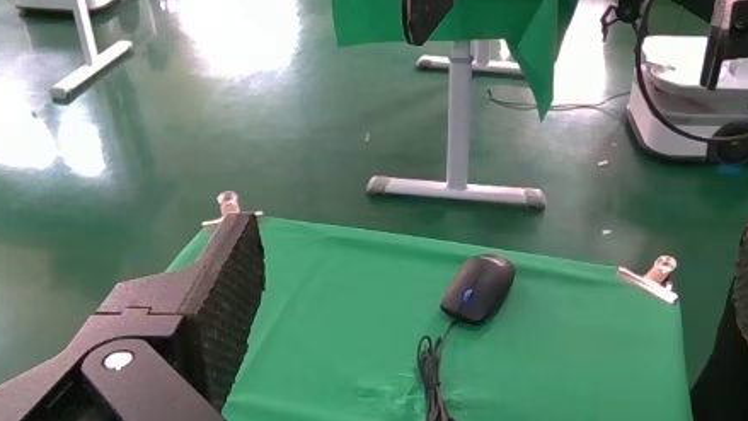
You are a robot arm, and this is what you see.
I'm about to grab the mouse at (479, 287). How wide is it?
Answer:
5.9 cm
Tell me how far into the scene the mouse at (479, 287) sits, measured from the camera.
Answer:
80.3 cm
